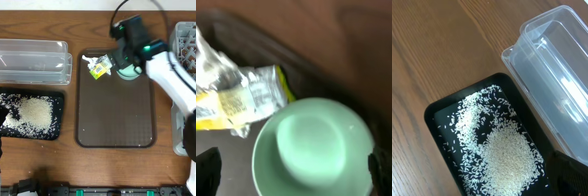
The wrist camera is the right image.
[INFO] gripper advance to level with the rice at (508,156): 19.0 centimetres.
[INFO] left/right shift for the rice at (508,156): 8.4 centimetres to the right.
